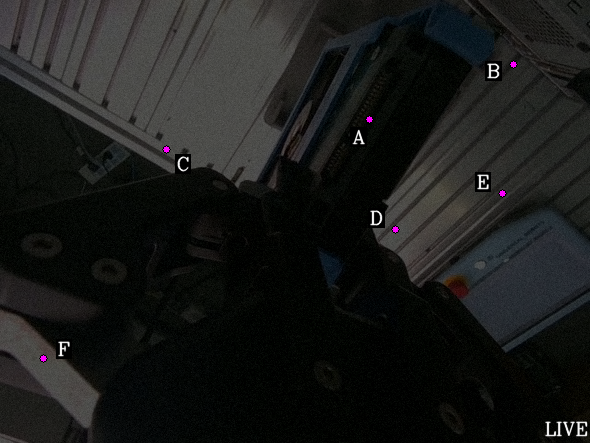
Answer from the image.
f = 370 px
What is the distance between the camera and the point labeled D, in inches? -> approx. 22.6 inches
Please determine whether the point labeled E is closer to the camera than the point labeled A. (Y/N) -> N
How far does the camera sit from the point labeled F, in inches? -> approx. 2.4 inches
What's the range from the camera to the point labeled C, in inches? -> approx. 20.4 inches
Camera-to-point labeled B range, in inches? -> approx. 17.4 inches
